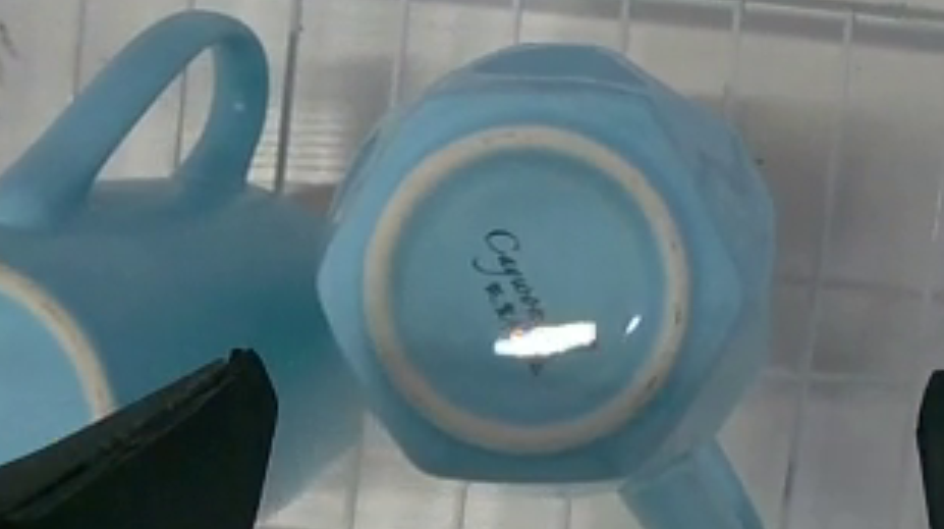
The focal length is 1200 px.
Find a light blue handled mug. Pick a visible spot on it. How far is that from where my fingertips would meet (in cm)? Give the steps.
Where the fingertips would meet: pixel (592, 392), depth ~ 14.9 cm
Light blue handled mug: pixel (545, 273), depth ~ 17.3 cm
Forward = object depth - fingertip depth = 17.3 - 14.9 = 2.4 cm
Right of the fingertips ~ -0.8 cm
Down from the fingertips ~ -1.4 cm
Distance = sqrt(forward**2 + right**2 + down**2) = sqrt(2.4**2 + (-0.8)**2 + (-1.4)**2) = 2.9 cm
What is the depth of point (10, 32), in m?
0.333
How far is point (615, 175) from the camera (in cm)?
17.0
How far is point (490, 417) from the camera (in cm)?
17.3
